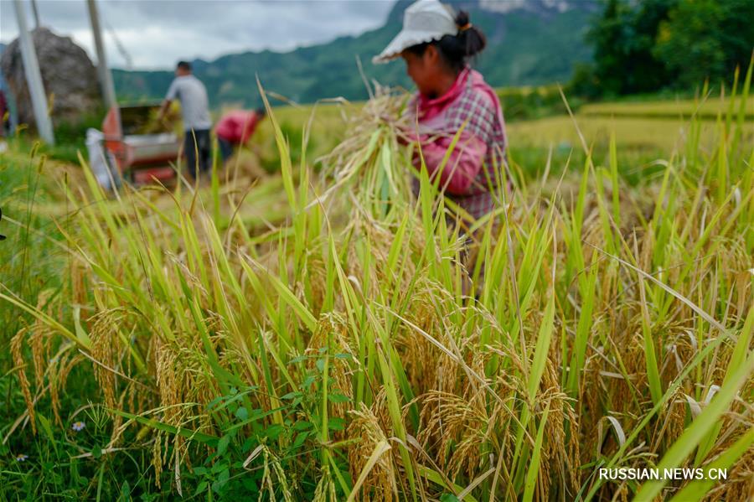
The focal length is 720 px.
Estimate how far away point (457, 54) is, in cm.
318.2
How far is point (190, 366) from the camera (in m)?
2.11
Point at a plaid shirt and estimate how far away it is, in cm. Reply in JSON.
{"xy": [471, 145], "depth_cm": 301.5}
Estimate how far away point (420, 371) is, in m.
2.21
